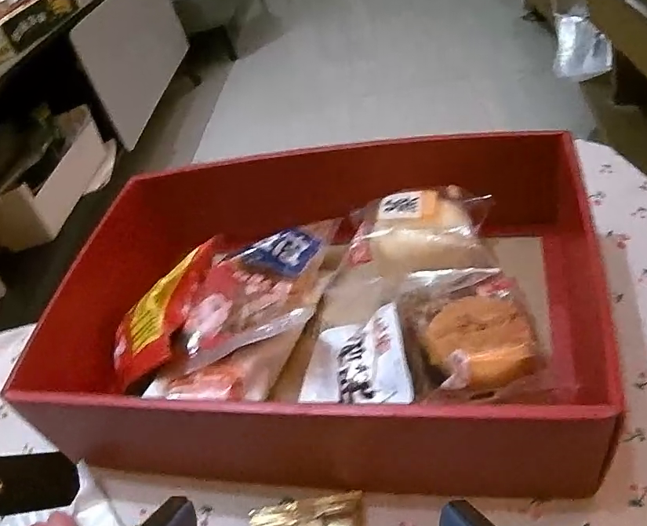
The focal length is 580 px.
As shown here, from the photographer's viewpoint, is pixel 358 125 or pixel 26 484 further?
pixel 358 125

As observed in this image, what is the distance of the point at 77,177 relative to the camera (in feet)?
2.977

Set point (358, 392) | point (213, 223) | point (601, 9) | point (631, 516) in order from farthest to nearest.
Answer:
point (601, 9)
point (213, 223)
point (358, 392)
point (631, 516)

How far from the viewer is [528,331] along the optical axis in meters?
0.271

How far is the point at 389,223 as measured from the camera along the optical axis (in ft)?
1.004

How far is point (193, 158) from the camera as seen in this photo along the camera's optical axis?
1216mm

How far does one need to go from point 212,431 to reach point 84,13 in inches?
38.86

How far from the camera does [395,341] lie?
285 millimetres

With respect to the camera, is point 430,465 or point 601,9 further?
point 601,9

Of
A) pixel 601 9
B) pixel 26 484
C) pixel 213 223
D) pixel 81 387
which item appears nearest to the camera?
pixel 26 484

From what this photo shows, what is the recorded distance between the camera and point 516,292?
0.961 feet

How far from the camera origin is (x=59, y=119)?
93.5 centimetres

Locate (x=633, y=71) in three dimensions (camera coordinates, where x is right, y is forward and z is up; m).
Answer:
(0.419, 0.698, 0.282)

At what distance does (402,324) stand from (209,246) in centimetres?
12.3

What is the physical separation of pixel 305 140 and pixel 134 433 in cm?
95.3

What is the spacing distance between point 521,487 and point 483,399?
0.148 feet

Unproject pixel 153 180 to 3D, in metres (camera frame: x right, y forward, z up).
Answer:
(-0.116, 0.390, 0.060)

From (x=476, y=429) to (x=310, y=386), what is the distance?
4.55 inches

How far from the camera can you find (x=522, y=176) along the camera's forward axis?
0.333 meters

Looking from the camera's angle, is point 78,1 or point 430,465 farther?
point 78,1

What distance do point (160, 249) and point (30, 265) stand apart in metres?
0.513

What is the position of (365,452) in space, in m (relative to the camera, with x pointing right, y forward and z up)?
(0.017, 0.226, -0.076)

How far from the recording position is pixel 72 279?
325 mm
